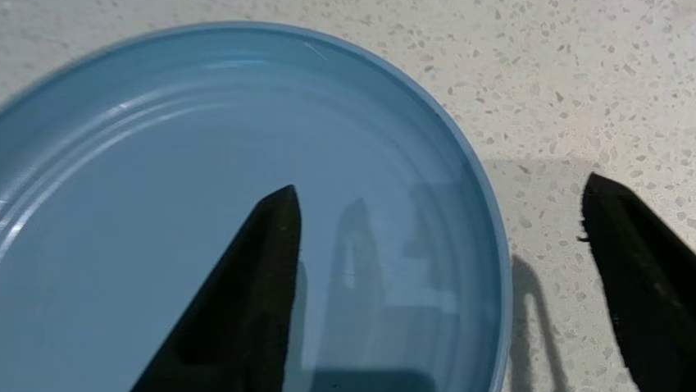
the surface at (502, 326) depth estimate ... 146 mm
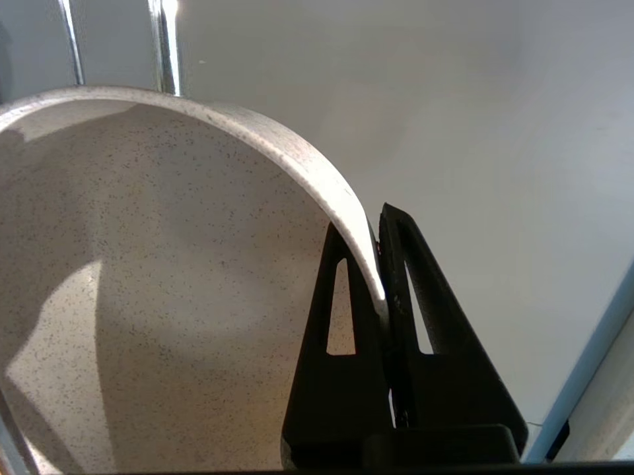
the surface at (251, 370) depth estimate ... 178 mm
